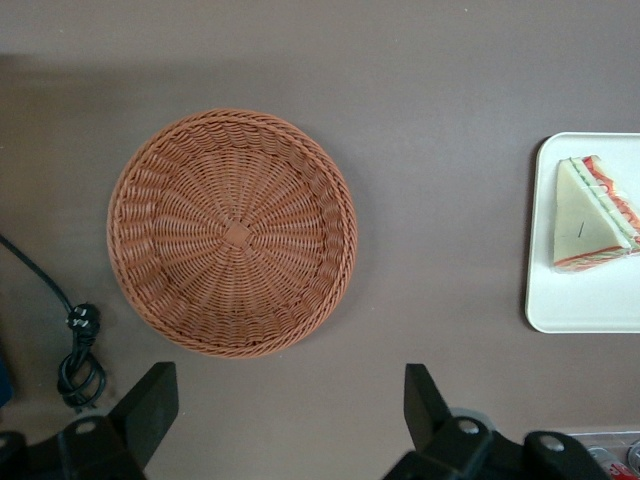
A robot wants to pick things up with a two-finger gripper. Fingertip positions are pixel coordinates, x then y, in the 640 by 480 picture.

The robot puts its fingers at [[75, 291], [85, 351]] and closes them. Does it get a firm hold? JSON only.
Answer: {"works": true}

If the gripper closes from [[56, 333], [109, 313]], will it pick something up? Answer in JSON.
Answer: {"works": true}

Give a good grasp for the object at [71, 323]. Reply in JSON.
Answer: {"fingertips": [[67, 292], [97, 349]]}

